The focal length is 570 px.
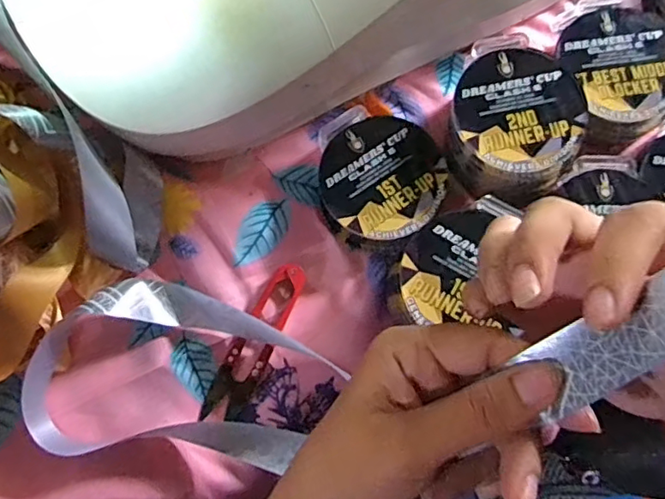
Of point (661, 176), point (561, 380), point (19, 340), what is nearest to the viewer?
point (561, 380)

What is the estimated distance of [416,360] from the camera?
0.220 meters

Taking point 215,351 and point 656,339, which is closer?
point 656,339

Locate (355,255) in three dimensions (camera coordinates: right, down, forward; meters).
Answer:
(0.014, 0.004, 0.349)

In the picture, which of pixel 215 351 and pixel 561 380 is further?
pixel 215 351

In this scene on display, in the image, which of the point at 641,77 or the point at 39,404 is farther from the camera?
the point at 641,77

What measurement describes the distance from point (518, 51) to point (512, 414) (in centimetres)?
23.1

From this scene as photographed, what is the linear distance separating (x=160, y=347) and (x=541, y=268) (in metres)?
0.231

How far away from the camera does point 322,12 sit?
0.981ft

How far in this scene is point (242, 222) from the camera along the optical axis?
0.340 m

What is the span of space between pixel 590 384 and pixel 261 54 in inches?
8.67

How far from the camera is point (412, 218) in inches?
13.01

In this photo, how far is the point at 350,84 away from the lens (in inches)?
14.23

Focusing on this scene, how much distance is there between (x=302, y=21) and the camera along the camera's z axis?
11.75 inches

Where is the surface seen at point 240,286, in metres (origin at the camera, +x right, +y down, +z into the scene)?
(-0.056, 0.022, 0.339)

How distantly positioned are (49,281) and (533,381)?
0.251 meters

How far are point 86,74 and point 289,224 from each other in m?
0.138

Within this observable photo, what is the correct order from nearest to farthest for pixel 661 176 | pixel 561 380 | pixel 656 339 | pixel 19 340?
1. pixel 656 339
2. pixel 561 380
3. pixel 19 340
4. pixel 661 176

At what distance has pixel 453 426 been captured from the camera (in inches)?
7.63

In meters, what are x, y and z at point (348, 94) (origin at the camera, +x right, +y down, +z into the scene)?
(0.010, -0.100, 0.365)

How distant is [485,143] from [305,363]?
162 mm

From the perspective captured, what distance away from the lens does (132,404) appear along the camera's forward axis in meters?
0.322

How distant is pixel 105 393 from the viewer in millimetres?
322
